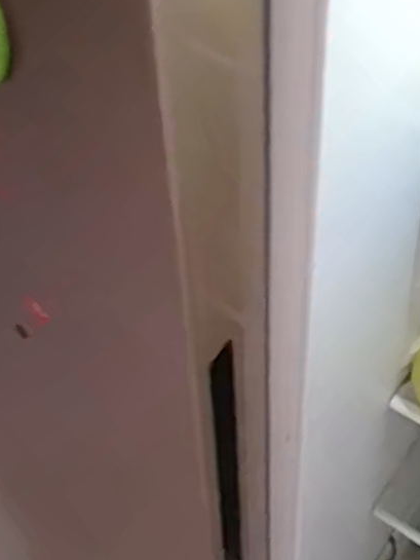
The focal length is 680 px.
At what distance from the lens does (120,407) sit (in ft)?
6.985

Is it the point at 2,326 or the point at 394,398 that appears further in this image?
the point at 2,326

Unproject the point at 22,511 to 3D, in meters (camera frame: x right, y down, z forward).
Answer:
(-0.537, 0.653, 2.104)

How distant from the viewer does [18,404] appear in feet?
7.101

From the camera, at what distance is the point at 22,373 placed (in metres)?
2.144

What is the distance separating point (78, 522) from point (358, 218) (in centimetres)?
169.4

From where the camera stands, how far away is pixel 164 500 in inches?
83.35

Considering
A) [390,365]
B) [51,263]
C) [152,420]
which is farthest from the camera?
[152,420]

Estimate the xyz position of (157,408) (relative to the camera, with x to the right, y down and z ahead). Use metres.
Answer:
(-0.154, 0.376, 2.129)

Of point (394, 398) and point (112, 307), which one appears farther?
point (112, 307)

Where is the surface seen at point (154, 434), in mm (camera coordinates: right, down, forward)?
(-162, 451, 2131)

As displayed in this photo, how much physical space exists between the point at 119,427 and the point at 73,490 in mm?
217

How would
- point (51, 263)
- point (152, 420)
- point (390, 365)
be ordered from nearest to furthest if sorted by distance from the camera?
point (390, 365) < point (51, 263) < point (152, 420)

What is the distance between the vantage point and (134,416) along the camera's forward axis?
2.131 m

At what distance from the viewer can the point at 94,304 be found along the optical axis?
203.6 cm

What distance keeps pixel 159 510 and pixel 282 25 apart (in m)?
1.952

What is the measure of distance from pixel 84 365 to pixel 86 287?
0.836 ft

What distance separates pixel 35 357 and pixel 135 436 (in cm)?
38.0

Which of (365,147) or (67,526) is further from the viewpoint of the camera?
(67,526)

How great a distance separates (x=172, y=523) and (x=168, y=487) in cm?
10.0

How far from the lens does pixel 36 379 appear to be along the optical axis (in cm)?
215.0

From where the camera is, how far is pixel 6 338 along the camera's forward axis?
213.0 cm

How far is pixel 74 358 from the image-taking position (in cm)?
210.9
